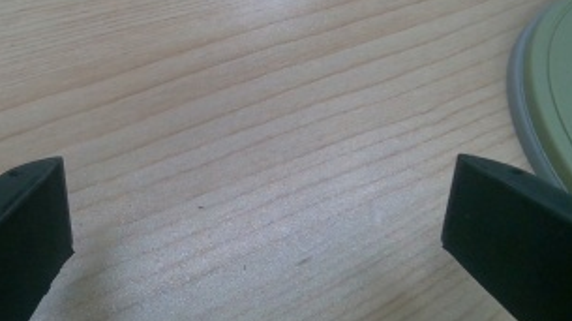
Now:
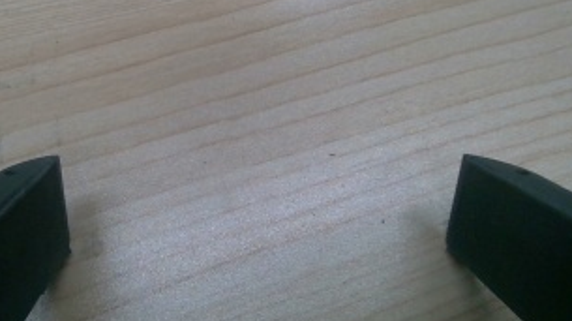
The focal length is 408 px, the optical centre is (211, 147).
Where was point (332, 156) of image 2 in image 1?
[203, 209]
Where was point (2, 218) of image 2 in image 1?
on the gripper
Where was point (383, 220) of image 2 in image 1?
[248, 267]
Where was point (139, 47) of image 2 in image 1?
[23, 116]
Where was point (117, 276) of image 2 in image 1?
out of view
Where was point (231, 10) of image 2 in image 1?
[113, 74]
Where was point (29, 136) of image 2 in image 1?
out of view
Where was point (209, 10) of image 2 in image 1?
[92, 75]
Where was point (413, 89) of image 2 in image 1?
[278, 139]
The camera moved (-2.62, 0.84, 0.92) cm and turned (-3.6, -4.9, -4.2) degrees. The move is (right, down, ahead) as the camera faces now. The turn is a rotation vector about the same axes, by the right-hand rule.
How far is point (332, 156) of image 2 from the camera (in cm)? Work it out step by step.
In image 1: (203, 209)
Lens distortion: small
Without the rotation = (203, 209) rotated by (3.6, 4.9, 4.2) degrees = (234, 184)
Disparity in x = 234 - 332 = -98 px
Pixels from centre = 234 - 211 = 23 px
Depth = (focal length * move right - pixels from centre * move ahead) / disparity = (408 * (-2.62) - 23 * 0.92) / (-98) = (-1068.96 - 21.16) / (-98) = -1090.12 / (-98) = 11.1 cm
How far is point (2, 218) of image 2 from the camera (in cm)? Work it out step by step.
In image 1: it moves with the camera, so can't triangulate
Estimated depth ~ 6.5 cm
